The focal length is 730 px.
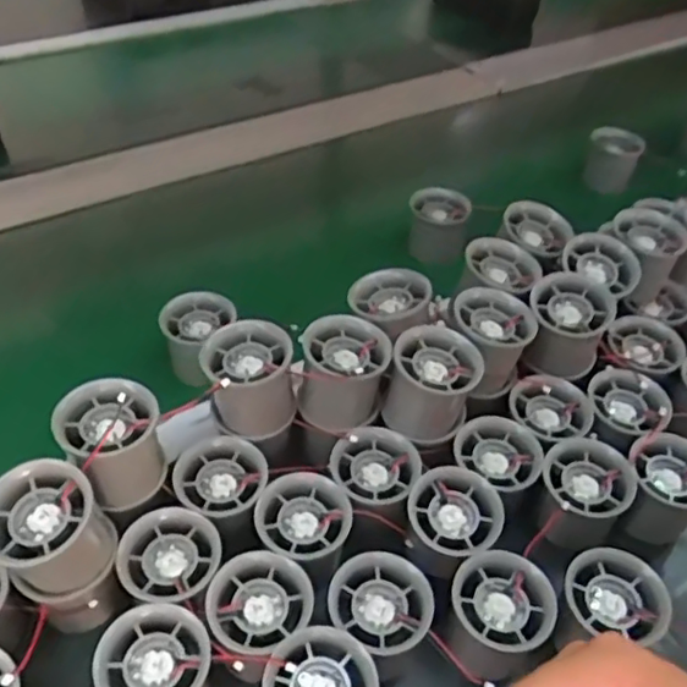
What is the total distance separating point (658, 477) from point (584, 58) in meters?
0.81

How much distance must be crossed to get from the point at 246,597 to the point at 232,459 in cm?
9.2

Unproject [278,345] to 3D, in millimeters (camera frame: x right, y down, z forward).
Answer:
(-41, 1, 458)

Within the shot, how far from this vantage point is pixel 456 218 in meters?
0.67

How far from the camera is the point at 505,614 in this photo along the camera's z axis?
40.5cm

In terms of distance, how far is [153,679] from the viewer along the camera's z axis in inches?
14.56

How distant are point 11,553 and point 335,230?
951 millimetres

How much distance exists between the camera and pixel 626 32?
3.803ft

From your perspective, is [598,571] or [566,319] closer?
[598,571]

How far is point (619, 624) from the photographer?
1.317ft

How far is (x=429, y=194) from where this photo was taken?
687 millimetres

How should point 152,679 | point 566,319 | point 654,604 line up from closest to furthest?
point 152,679 → point 654,604 → point 566,319

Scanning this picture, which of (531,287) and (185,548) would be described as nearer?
(185,548)

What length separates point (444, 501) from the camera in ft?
1.47

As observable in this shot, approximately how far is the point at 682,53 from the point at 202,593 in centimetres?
119.9

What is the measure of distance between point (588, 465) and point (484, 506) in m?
0.08

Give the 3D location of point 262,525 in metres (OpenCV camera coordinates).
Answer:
(-0.047, 0.106, 0.422)

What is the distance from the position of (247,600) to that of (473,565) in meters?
0.13

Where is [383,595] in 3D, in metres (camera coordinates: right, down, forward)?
(0.022, 0.142, 0.407)

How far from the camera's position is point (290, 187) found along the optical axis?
3.813 feet

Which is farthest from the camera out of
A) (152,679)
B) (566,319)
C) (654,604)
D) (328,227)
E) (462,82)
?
(328,227)

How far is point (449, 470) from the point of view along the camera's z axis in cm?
44.9

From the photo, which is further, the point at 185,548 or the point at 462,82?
the point at 462,82
